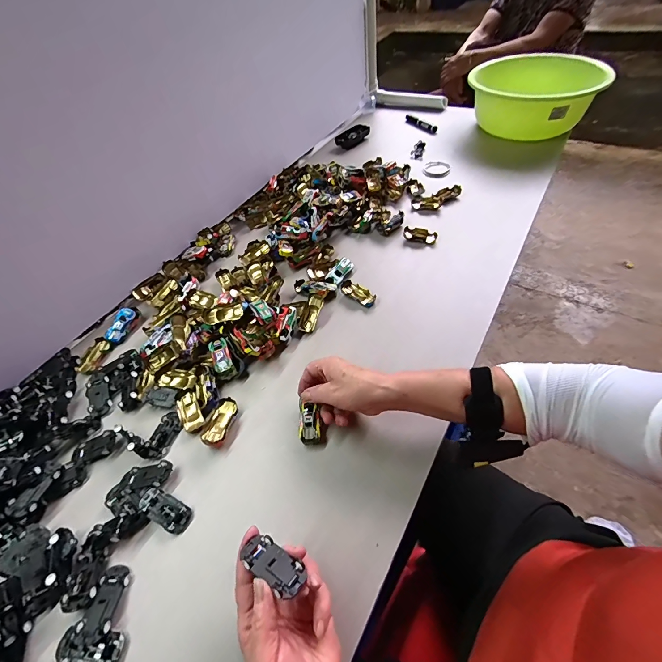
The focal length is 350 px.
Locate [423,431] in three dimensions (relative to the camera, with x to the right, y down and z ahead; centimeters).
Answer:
(11.3, 12.2, 42.4)

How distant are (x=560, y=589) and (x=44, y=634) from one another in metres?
0.495

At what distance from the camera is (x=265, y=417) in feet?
1.559

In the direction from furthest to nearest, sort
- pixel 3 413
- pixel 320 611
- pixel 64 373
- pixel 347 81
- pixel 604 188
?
1. pixel 604 188
2. pixel 347 81
3. pixel 64 373
4. pixel 3 413
5. pixel 320 611

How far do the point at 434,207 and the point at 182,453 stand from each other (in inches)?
25.23

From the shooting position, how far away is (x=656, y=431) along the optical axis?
0.850 feet

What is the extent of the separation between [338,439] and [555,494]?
0.937 metres

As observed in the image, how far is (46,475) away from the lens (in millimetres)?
426

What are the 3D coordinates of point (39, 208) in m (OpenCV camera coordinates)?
(-0.575, -0.242, 0.688)

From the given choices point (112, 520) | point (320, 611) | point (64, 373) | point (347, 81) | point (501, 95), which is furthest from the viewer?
point (347, 81)

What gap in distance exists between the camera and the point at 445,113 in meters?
1.017

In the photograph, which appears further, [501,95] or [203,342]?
[501,95]

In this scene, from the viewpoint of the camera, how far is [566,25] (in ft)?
3.737

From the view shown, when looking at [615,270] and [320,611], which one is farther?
[615,270]

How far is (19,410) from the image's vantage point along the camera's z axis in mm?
463

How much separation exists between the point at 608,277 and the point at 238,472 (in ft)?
6.174

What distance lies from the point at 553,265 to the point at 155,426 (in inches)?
71.68

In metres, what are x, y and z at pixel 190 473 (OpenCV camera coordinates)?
(-0.178, 0.180, 0.440)

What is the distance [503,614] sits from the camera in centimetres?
33.2

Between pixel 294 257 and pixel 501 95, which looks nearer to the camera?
pixel 294 257

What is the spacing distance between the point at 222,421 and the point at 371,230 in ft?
1.524

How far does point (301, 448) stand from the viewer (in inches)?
17.55

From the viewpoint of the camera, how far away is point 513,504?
1.692ft
